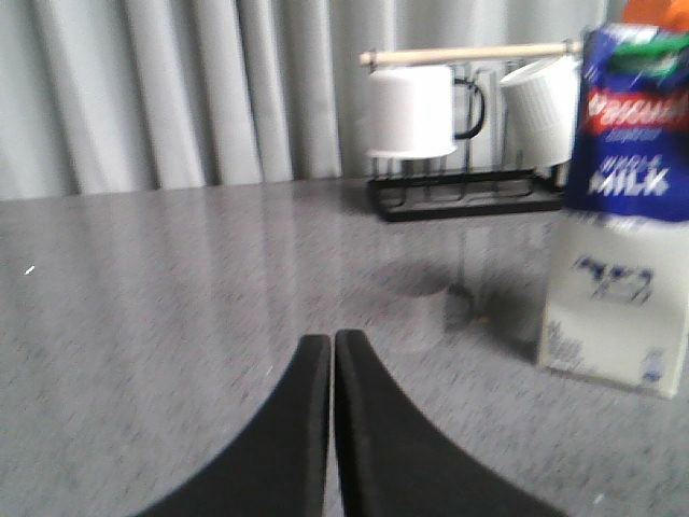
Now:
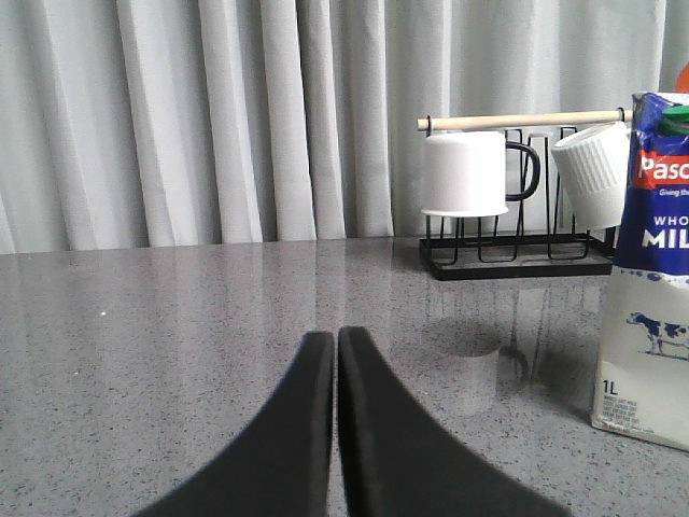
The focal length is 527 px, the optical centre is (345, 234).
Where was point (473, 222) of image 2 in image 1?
[420, 161]
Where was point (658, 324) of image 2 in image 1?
[604, 266]
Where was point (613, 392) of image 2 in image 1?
[559, 332]
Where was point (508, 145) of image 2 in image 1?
[455, 81]
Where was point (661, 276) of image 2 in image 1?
[610, 217]
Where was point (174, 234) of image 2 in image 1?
[105, 180]
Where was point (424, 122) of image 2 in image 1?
[368, 57]
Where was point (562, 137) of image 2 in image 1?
[509, 71]
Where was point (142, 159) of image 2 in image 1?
[62, 99]
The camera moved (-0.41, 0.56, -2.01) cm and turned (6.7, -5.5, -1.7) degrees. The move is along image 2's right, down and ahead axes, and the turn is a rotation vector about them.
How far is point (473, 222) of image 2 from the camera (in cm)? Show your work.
Match in image 1: (420, 161)
Lens distortion: small
Corrected for the turn = (420, 161) rotated by (-6.7, 5.5, 1.7) degrees = (473, 225)
Shift in y = 225 - 222 = 3 px, too small to triangulate
Depth by eye: about 72.6 cm
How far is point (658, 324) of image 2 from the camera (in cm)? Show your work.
Match in image 1: (604, 266)
Lens distortion: small
Corrected for the turn = (604, 266) rotated by (-6.7, 5.5, 1.7) degrees = (673, 341)
Shift in y = 341 - 324 = 17 px
Pixels from centre = 341 - 234 = 107 px
Depth = (focal length * move down - pixels from centre * move ahead) / shift = (527 * 0.56 - 107 * (-2.01)) / 17 = (295.12 - (-215.07)) / 17 = 510.19 / 17 = 30.0 cm
